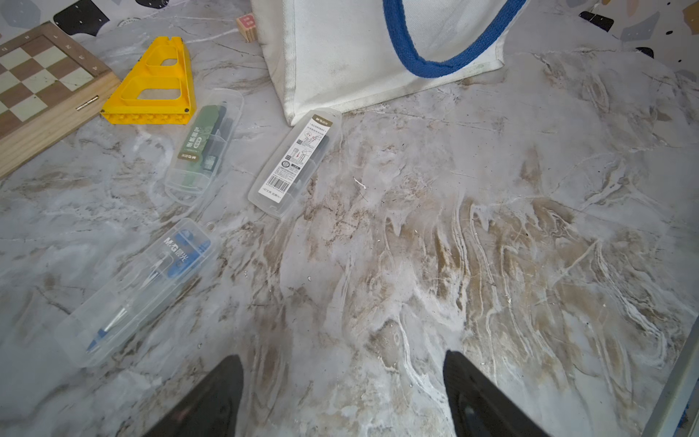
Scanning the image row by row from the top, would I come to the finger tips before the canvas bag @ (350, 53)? no
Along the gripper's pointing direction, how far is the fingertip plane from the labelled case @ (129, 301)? ~0.093 meters
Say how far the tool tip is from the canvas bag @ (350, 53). ~0.260 meters
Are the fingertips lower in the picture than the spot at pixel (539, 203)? yes
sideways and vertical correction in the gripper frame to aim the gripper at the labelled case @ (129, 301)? left 0.178 meters, then down 0.054 meters
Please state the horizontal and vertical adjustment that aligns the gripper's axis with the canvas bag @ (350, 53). right 0.005 meters, then up 0.122 meters
